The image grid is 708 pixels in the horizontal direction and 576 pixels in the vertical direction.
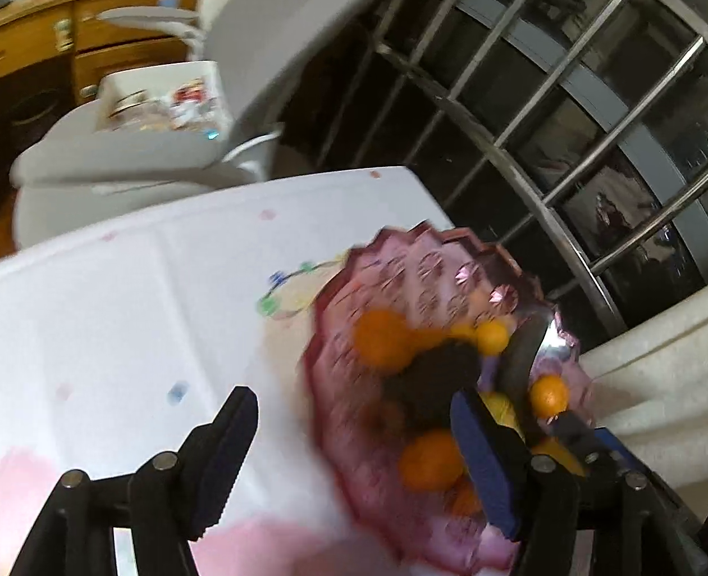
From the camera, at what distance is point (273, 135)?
0.450m

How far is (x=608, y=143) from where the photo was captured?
327 millimetres

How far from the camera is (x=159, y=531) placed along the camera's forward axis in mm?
47

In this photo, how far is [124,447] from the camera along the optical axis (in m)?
0.175

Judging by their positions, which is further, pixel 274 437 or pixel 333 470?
pixel 274 437

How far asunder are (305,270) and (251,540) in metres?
0.221

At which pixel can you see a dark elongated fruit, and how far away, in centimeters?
(526,357), 27.9 centimeters

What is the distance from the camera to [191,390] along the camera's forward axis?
0.215m

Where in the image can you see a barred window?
(605, 93)

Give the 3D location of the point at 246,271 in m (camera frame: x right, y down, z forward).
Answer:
(-0.089, -0.014, 0.278)

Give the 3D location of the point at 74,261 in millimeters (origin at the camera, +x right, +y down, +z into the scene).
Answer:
(-231, -26, 218)

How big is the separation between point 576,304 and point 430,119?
0.390 m

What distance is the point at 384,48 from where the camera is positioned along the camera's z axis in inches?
22.22

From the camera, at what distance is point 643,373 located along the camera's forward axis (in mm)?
246

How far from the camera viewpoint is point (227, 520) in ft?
0.587

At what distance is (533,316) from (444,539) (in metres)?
0.207

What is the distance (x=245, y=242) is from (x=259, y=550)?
0.805ft

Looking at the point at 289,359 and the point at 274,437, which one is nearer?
the point at 274,437

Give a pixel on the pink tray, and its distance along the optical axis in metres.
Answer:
(409,273), 0.284 metres

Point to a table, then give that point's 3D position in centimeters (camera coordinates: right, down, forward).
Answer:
(100, 318), at (-19.1, 2.0, 20.9)

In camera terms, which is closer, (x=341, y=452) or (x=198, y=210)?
(x=341, y=452)
